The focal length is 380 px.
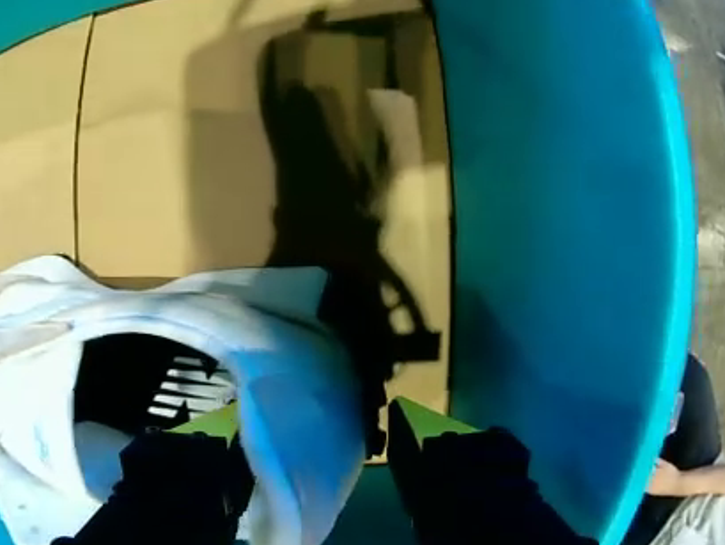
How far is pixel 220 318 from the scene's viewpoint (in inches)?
4.02

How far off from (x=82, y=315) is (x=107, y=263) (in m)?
0.100

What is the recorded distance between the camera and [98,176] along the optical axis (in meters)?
0.166

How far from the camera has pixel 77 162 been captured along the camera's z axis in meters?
0.163

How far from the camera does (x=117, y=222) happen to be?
0.170m

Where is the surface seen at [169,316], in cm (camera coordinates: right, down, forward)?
(-5.4, 1.3, 9.4)

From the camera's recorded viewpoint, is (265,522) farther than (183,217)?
No

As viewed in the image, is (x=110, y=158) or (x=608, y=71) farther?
(x=110, y=158)

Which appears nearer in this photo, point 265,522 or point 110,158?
point 265,522

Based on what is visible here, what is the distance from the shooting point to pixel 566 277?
0.095 m

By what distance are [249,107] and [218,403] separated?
14.3 centimetres

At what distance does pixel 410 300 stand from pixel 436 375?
0.146 ft

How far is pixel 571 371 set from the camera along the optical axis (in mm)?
91

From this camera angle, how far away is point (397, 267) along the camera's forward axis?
0.188m

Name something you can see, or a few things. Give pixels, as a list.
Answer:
- shoe (101, 357)

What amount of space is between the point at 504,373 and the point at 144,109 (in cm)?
21.8

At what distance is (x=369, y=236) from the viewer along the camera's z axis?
185mm

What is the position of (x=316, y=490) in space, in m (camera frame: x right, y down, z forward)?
(-0.010, 0.051, 0.077)
